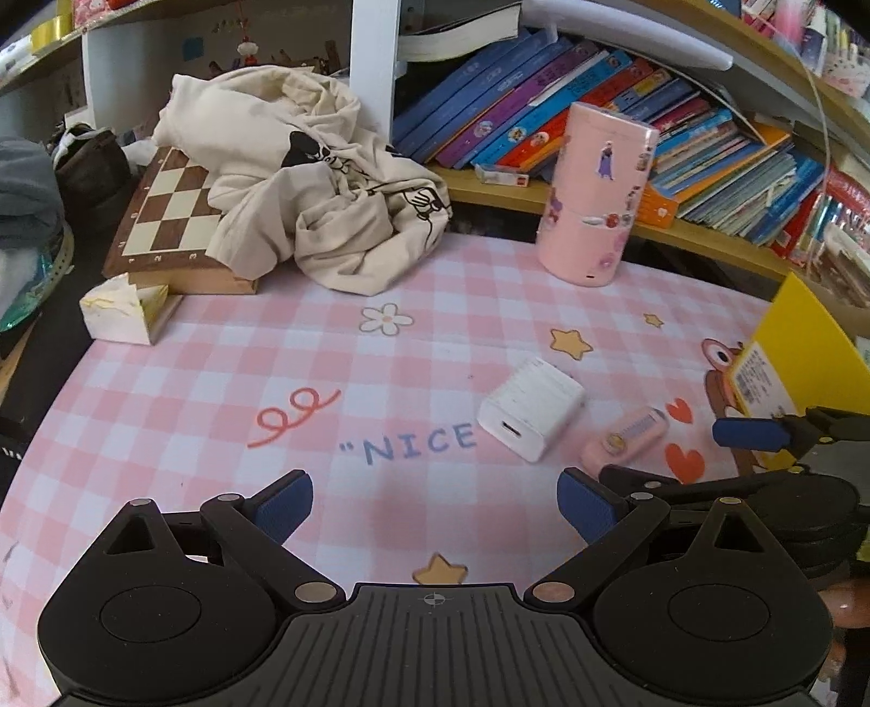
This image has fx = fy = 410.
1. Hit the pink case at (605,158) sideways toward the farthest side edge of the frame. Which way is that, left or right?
left
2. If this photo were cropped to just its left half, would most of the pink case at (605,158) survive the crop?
no
